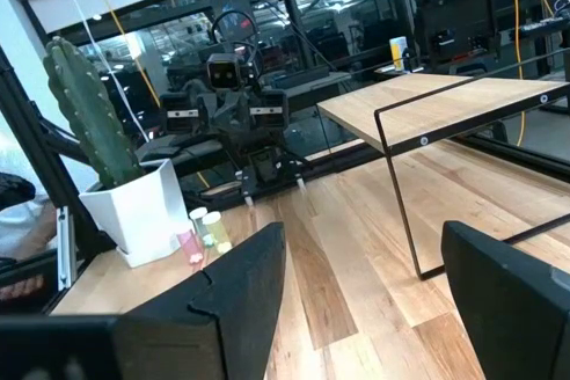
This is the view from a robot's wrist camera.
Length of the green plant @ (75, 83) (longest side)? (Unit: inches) About 8.7 in
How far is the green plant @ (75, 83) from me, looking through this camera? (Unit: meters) About 0.519 m
